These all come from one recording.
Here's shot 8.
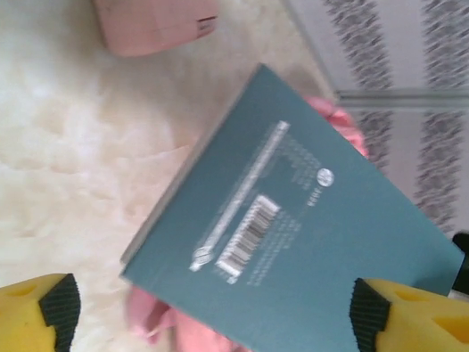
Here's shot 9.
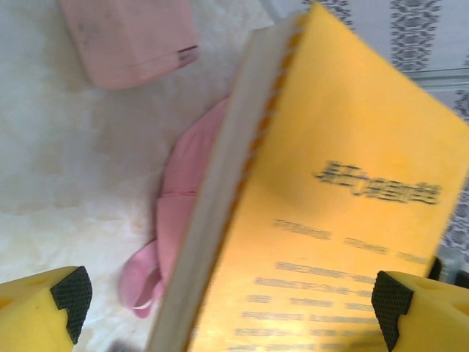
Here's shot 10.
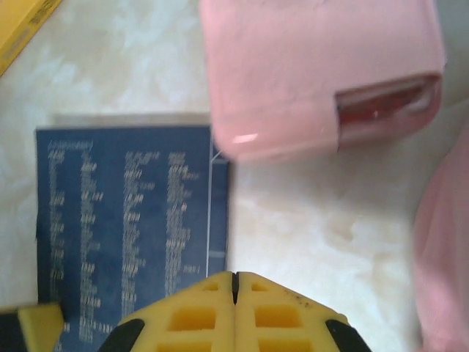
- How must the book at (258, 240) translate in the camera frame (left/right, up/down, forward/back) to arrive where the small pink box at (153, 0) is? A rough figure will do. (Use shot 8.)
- left by 5 cm; up by 13 cm; forward by 9 cm
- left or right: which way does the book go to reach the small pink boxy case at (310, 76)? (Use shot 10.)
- right
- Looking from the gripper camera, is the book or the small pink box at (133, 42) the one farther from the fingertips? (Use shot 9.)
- the small pink box
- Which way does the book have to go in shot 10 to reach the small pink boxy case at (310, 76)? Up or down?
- up
